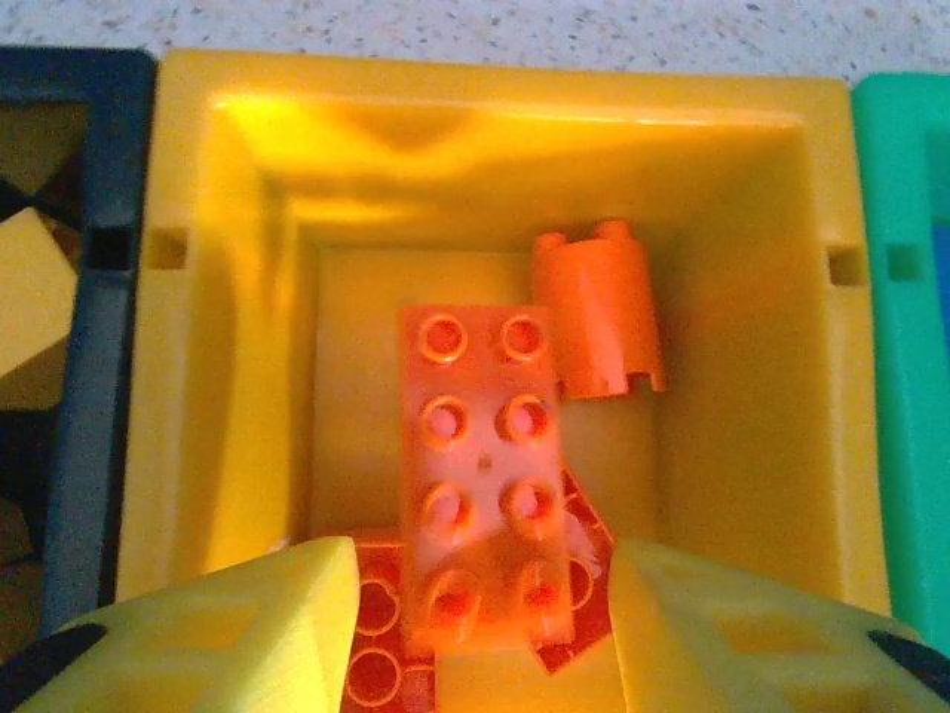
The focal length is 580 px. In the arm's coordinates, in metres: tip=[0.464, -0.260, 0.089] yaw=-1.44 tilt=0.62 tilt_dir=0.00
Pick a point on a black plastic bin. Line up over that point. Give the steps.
Black plastic bin: at (89, 297)
Spot straight below the gripper: (482, 568)
Error right in the image ≈ -0.062 m
Error up in the image ≈ 0.042 m
Image right, in the arm's axes = (cos(yaw), sin(yaw)) = (cos(-1.44), sin(-1.44)) = (0.130, -0.991)
Image up, in the arm's axes = (-sin(yaw), cos(yaw)) = (0.991, 0.130)
Move = error right × image right + error up × image up = -0.062 × (0.130, -0.991) + 0.042 × (0.991, 0.130) = (0.034, 0.067) m
Goal = tip + move = (0.464, -0.260) + (0.034, 0.067) = (0.498, -0.193) m
Distance to move = √(0.034² + 0.067²) = 0.075 m
Lined up to begin with (within 0.02 m)? 0.075 ≥ 0.02, so no
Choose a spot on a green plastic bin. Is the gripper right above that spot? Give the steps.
Green plastic bin: at (906, 297)
Spot straight below the gripper: (482, 568)
Error right in the image ≈ 0.071 m
Error up in the image ≈ 0.044 m
Image right, in the arm's axes = (cos(yaw), sin(yaw)) = (cos(-1.44), sin(-1.44)) = (0.130, -0.991)
Image up, in the arm's axes = (-sin(yaw), cos(yaw)) = (0.991, 0.130)
Move = error right × image right + error up × image up = 0.071 × (0.130, -0.991) + 0.044 × (0.991, 0.130) = (0.053, -0.065) m
Goal = tip + move = (0.464, -0.260) + (0.053, -0.065) = (0.517, -0.325) m
Distance to move = √(0.053² + (-0.065)²) = 0.084 m
Lined up (within 0.02 m)? 0.084 ≥ 0.02, so no
